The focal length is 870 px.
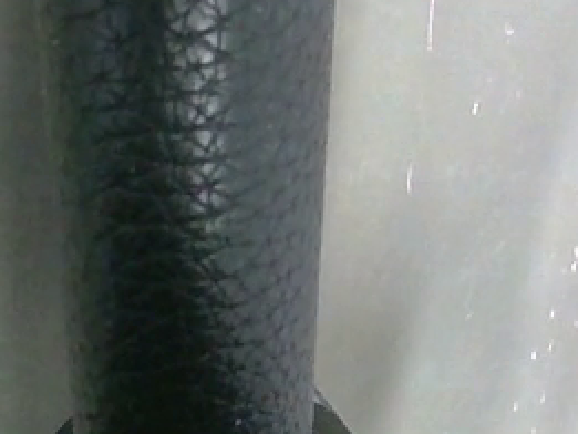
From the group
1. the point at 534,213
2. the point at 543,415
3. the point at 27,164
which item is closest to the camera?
the point at 27,164

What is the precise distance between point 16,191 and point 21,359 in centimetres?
3.2

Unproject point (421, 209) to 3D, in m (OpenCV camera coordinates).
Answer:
(0.030, -0.001, 0.206)

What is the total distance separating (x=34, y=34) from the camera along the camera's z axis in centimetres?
14.1

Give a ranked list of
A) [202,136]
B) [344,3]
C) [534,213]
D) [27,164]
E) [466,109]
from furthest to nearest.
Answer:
[534,213]
[466,109]
[344,3]
[27,164]
[202,136]

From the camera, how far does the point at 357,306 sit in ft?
0.66

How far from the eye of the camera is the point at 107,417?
0.08m

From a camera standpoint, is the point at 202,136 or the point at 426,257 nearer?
the point at 202,136

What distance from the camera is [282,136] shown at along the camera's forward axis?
0.08 meters

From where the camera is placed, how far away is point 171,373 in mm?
81

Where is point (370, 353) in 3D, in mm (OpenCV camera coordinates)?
(19, 33, 208)

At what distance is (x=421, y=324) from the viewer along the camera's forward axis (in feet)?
0.71

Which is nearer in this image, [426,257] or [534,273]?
[426,257]

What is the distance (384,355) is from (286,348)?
0.419 ft

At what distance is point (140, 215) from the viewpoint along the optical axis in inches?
3.06

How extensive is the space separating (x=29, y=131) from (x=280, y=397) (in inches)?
3.08

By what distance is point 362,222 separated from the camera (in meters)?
0.20

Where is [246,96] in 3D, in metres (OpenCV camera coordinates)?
(-0.004, -0.011, 0.078)

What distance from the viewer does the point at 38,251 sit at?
0.494ft

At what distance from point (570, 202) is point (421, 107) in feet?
0.21

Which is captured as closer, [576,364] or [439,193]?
[439,193]

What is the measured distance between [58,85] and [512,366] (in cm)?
19.2

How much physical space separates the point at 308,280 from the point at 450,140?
0.12 meters
